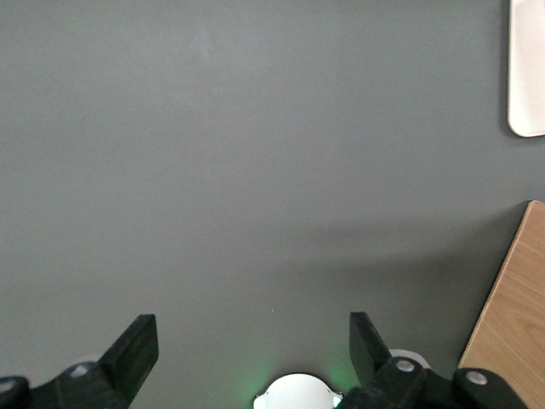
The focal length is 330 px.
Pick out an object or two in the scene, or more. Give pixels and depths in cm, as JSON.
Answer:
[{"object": "tray", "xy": [528, 77], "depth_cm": 52.6}]

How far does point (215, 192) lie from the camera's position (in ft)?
1.94

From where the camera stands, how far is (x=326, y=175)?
0.58m

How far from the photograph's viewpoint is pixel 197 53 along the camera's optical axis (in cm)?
53.8

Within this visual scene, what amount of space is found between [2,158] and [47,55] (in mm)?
203

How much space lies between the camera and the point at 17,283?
65.2cm

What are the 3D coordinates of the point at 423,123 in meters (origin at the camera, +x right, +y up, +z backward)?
(0.249, 0.142, -0.551)

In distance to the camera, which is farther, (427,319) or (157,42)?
(427,319)

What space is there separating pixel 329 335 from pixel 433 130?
0.42 m

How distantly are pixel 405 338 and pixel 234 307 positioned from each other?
343mm

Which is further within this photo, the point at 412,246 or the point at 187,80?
the point at 412,246

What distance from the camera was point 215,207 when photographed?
1.967ft

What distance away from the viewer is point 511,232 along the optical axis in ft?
1.93

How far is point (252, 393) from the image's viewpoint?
0.69 meters

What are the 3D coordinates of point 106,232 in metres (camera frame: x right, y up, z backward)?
(-0.316, -0.044, -0.619)

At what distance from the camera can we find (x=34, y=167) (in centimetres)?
59.4

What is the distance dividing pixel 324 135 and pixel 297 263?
0.24m
